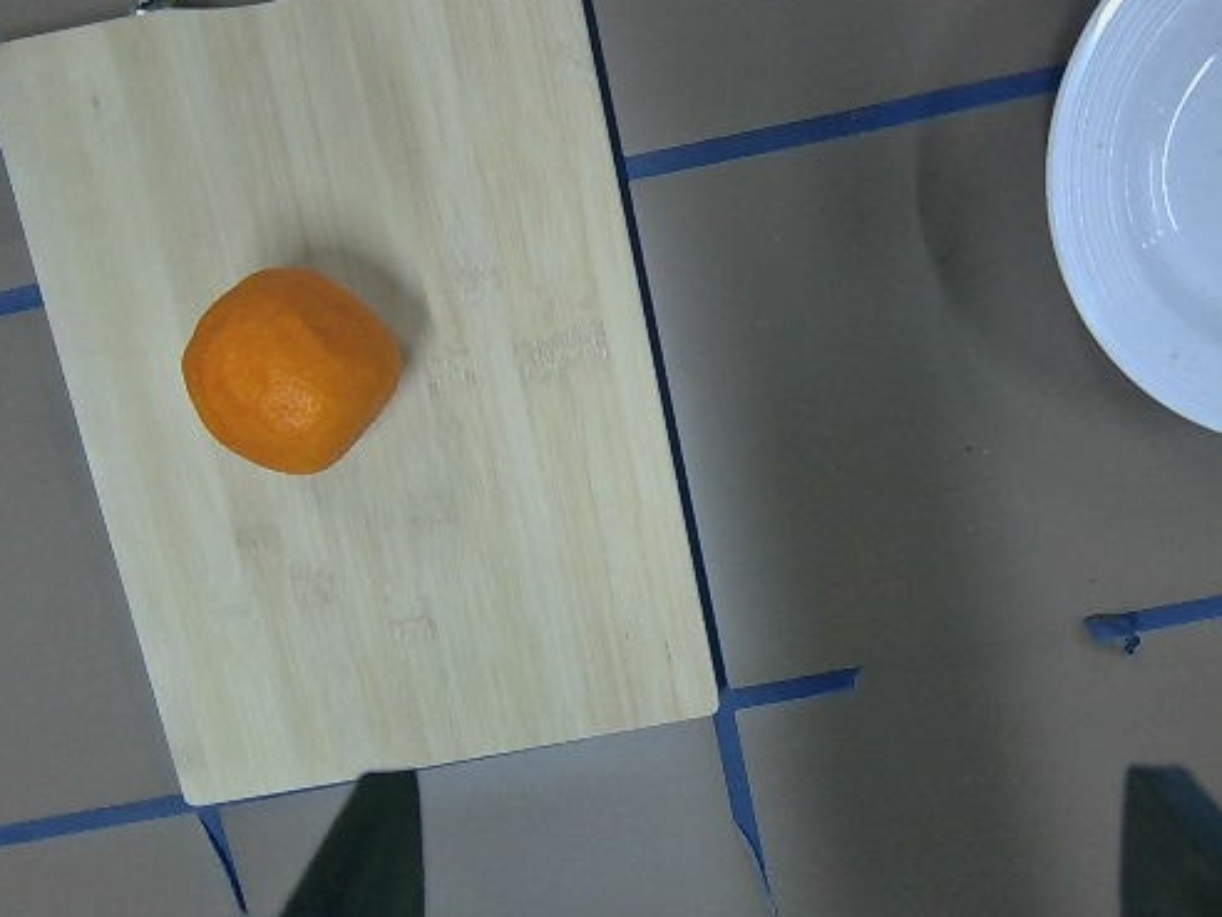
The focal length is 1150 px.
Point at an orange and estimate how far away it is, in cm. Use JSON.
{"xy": [294, 366], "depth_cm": 42.0}
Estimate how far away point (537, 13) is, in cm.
46.0
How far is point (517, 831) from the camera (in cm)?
52.7
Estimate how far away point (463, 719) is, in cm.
51.0
